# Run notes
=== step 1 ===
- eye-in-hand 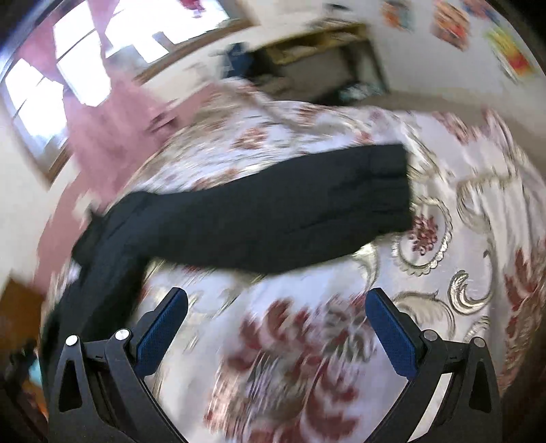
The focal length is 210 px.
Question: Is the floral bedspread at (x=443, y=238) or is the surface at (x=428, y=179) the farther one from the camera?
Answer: The surface at (x=428, y=179) is further.

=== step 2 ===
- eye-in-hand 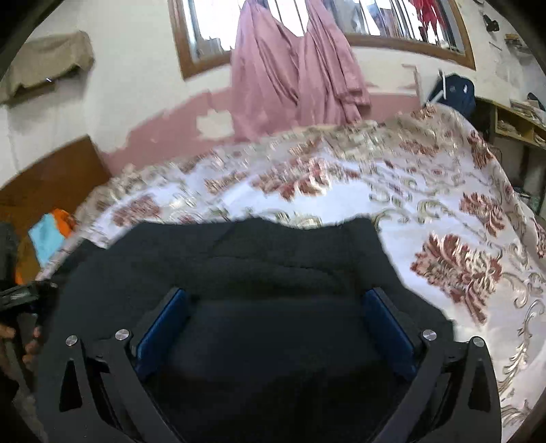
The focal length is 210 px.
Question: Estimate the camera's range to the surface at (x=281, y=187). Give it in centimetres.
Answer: Depth: 32.5 cm.

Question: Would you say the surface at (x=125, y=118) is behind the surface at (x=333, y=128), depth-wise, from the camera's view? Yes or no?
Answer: Yes

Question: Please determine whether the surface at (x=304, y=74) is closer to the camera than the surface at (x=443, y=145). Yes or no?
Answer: No

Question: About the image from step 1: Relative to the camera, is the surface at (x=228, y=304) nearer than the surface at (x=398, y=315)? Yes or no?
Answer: No

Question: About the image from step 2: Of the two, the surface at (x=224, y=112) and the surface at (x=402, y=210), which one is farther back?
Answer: That's the surface at (x=224, y=112).

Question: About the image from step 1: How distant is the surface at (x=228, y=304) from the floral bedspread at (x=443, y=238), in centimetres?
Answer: Estimated: 22.4 cm.

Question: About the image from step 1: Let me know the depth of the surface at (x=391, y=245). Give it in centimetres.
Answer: Somewhere near 17.0 cm.

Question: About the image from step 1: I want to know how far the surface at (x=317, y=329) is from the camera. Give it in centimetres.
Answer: It's about 15.9 cm away.

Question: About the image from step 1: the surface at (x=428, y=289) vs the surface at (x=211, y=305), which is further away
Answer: The surface at (x=211, y=305) lies farther out.

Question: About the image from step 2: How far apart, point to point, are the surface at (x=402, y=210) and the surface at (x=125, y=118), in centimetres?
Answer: 152.9 cm or so.

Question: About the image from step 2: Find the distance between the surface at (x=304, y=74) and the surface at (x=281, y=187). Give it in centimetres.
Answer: approx 76.3 cm

